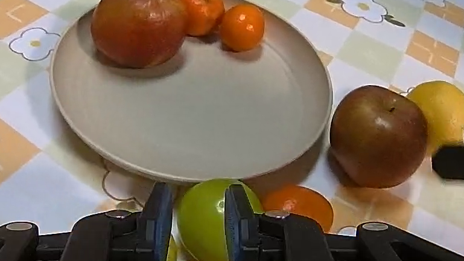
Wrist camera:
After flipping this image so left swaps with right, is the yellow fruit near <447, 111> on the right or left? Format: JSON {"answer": "left"}
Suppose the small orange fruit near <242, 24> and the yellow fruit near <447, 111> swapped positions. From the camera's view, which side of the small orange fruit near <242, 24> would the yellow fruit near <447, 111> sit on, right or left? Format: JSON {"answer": "left"}
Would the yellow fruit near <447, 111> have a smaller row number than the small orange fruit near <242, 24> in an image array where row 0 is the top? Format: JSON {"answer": "no"}
